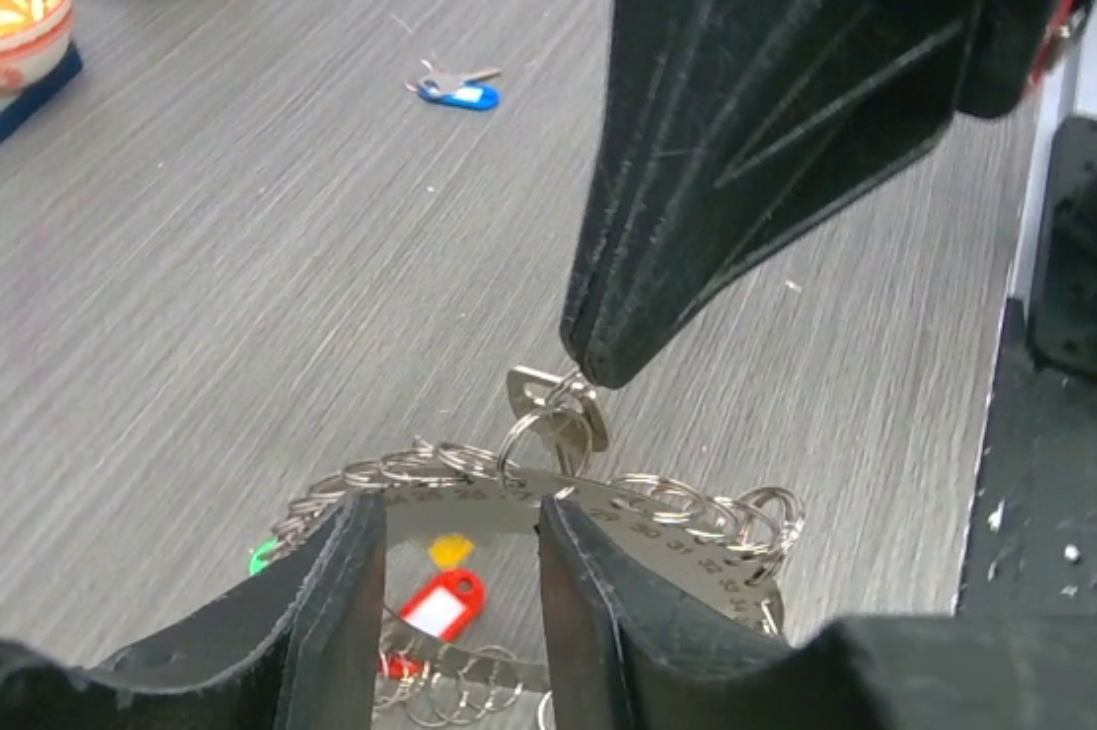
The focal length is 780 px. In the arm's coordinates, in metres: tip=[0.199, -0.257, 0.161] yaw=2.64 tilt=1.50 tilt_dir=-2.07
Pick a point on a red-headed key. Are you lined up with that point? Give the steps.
Red-headed key: at (448, 602)
Going straight down, the gripper lands at: (473, 715)
Offset right in the picture ≈ -0.009 m
Offset up in the picture ≈ 0.039 m
Picture right, in the arm's axes = (cos(yaw), sin(yaw)) = (cos(2.64), sin(2.64)) = (-0.877, 0.481)
Picture up, in the arm's axes = (-sin(yaw), cos(yaw)) = (-0.481, -0.877)
Move = offset right × picture right + offset up × picture up = -0.009 × (-0.877, 0.481) + 0.039 × (-0.481, -0.877) = (-0.011, -0.039) m
Goal = tip + move = (0.199, -0.257) + (-0.011, -0.039) = (0.188, -0.296) m
Distance to move = √((-0.011)² + (-0.039)²) = 0.041 m
Lined up (within 0.02 m)? 0.041 ≥ 0.02, so no
